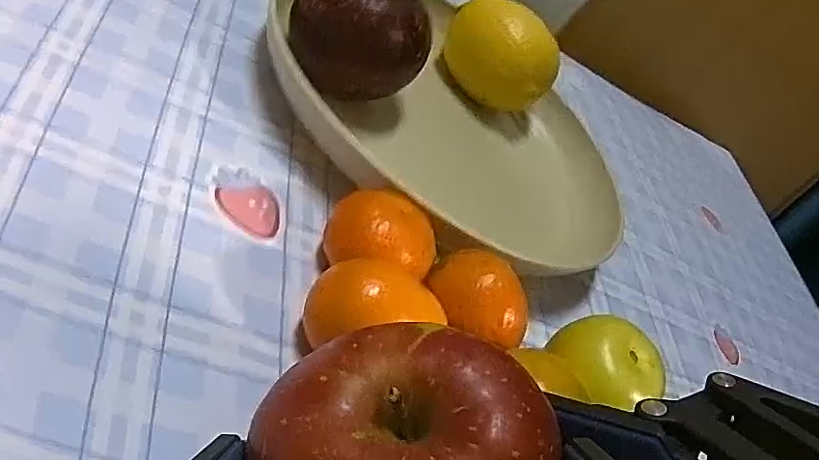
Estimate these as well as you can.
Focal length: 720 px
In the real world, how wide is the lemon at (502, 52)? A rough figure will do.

6 cm

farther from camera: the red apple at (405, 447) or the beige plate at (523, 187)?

the beige plate

